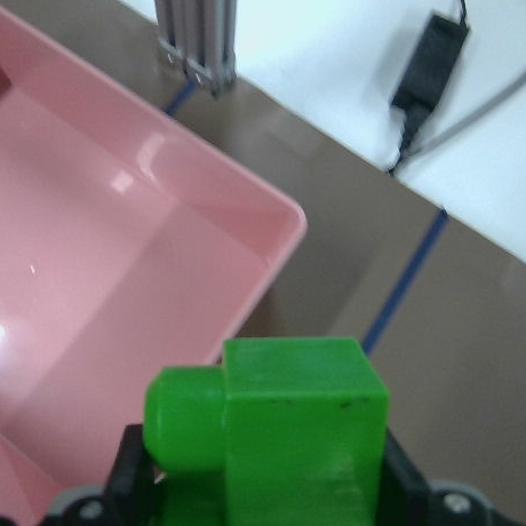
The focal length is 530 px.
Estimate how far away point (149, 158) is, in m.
0.40
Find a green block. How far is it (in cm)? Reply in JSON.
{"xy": [286, 421], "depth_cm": 12.4}
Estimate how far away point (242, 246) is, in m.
0.42
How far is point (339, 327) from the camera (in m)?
0.41
